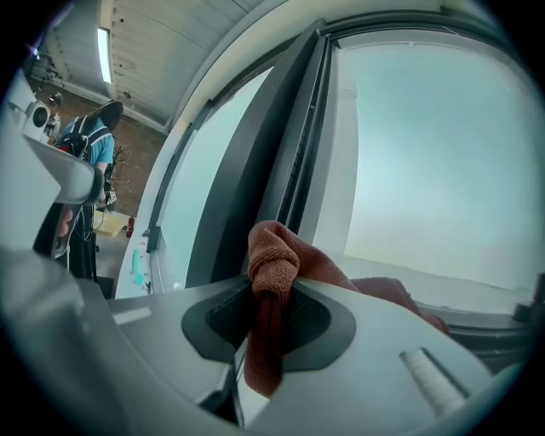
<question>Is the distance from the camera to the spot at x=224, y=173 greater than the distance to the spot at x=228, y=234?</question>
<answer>Yes</answer>
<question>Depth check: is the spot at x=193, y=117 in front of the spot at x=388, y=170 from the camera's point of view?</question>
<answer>No</answer>
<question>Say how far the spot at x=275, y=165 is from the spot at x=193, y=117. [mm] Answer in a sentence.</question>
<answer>I get 2691 mm.</answer>
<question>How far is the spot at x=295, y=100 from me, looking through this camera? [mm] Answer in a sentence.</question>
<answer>It's about 163 mm away.</answer>
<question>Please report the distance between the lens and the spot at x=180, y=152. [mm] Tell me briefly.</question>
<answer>1346 mm.</answer>
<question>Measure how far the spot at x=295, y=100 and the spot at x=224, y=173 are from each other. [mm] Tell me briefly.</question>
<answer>roughly 162 mm</answer>
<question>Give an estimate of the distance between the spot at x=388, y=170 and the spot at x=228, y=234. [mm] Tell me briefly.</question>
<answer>Straight line: 226 mm.</answer>
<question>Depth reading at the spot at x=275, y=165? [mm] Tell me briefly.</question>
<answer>Maybe 149 mm.</answer>
